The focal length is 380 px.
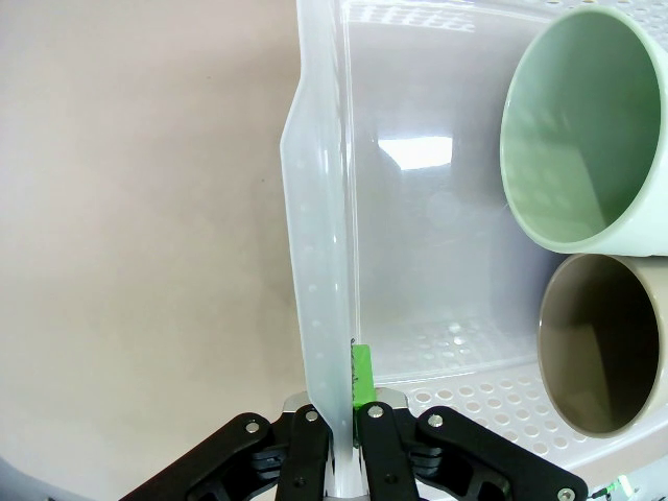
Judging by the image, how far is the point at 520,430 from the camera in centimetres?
16.2

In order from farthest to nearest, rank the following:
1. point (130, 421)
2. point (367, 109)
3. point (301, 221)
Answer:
1. point (130, 421)
2. point (367, 109)
3. point (301, 221)

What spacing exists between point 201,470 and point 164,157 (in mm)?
139

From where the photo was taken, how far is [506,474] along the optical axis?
0.229ft

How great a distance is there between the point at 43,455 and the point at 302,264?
0.398 meters

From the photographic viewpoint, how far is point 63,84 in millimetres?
145

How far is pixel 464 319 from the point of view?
0.196 metres

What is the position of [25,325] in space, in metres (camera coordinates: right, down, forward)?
(-0.219, 0.049, 0.202)

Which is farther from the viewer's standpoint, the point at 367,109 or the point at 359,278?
the point at 359,278

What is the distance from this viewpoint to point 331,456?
90mm

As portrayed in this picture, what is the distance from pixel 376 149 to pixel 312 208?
83 mm

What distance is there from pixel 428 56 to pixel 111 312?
215 millimetres

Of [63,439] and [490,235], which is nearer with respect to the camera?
[490,235]

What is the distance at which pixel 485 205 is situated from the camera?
168 mm

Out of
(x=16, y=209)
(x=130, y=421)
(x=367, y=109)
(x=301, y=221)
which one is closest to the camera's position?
(x=301, y=221)

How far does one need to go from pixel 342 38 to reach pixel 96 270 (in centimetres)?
17.6

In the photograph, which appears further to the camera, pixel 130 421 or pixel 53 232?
pixel 130 421

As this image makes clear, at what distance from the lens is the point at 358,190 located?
0.532 ft

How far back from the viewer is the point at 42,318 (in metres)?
0.199

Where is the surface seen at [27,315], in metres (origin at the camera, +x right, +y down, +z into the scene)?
(-0.213, 0.042, 0.199)

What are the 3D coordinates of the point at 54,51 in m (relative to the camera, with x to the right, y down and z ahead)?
(-0.147, -0.107, 0.138)

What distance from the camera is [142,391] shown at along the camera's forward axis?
0.218 meters

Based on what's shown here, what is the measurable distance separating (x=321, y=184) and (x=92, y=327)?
0.199m
